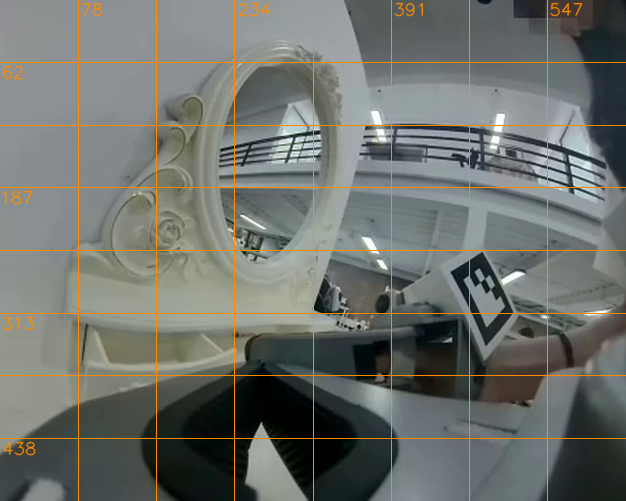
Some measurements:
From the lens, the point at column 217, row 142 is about 0.32 m away.
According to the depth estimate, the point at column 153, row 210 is 0.26 m from the camera.
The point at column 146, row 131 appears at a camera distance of 0.25 m.
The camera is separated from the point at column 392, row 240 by 5.09 m.
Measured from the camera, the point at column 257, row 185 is 4.18 m away.
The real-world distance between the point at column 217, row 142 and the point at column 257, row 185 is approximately 4.16 m.
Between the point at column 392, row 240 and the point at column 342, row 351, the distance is 5.33 m.
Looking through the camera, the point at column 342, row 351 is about 0.11 m away.
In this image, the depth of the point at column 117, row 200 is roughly 0.22 m.
